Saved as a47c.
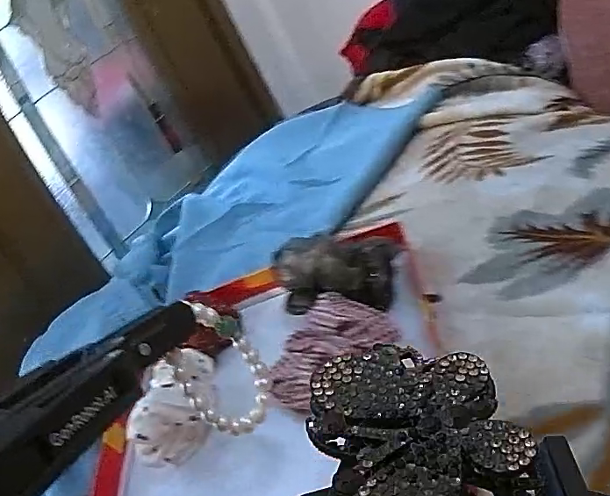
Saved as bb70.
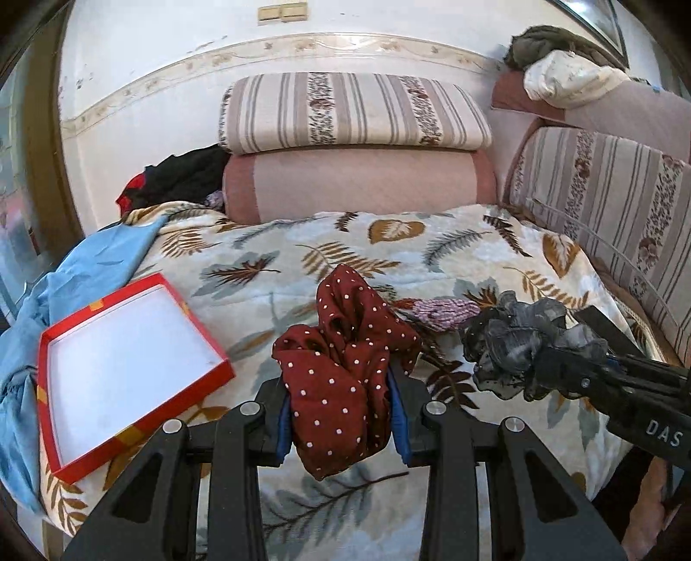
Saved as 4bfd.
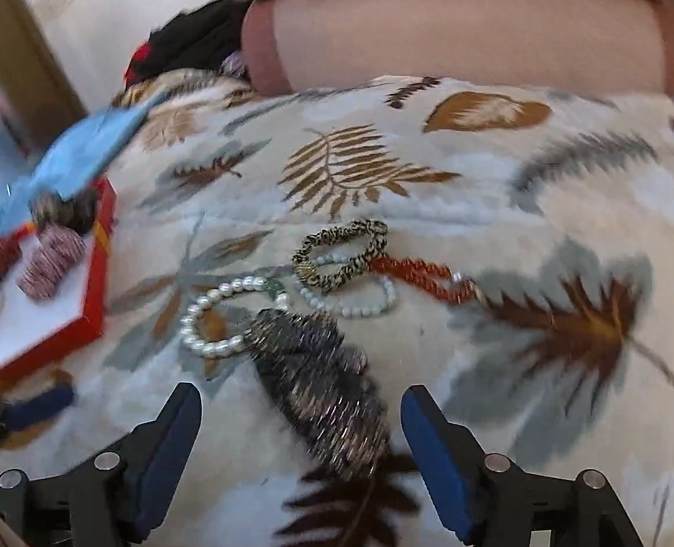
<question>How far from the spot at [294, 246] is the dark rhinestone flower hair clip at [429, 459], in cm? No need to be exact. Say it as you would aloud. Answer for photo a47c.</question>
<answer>thirty-two centimetres</answer>
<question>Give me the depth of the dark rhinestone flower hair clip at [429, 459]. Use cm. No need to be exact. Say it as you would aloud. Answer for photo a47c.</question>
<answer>nine centimetres</answer>
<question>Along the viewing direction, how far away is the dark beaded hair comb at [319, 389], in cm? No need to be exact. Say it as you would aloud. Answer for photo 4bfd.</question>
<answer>fourteen centimetres</answer>
